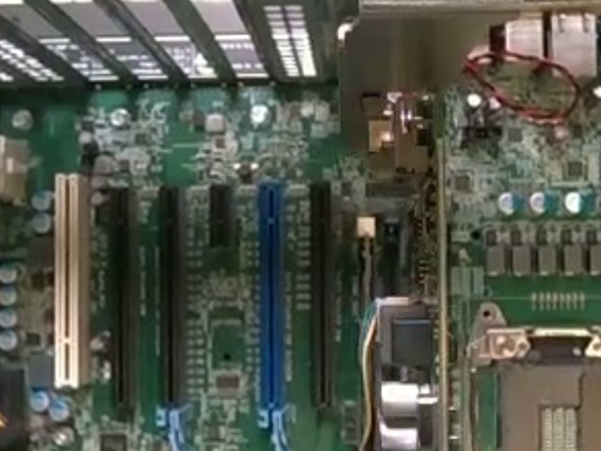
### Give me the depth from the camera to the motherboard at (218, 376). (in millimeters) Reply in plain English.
The motherboard at (218, 376) sits about 332 millimetres away.

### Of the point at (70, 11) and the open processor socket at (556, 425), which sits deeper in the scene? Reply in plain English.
the open processor socket at (556, 425)

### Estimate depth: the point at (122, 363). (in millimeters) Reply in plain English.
About 328 millimetres from the camera.

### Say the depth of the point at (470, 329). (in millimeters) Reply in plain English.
Roughly 325 millimetres from the viewpoint.

